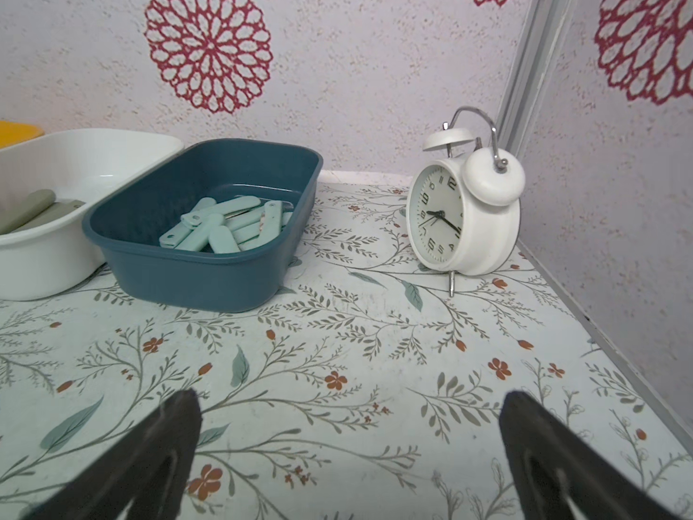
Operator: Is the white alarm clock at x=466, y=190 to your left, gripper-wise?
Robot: Nope.
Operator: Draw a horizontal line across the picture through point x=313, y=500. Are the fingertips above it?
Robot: Yep.
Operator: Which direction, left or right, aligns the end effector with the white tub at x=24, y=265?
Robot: Left.
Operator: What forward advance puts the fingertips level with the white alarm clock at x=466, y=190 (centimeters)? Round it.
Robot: 19 cm.
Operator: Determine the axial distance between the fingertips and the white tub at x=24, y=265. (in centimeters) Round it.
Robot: 14 cm.
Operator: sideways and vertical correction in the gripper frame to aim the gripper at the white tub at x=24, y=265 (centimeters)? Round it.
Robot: 25 cm left; 4 cm down.
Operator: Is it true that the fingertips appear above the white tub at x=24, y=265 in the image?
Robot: Nope.
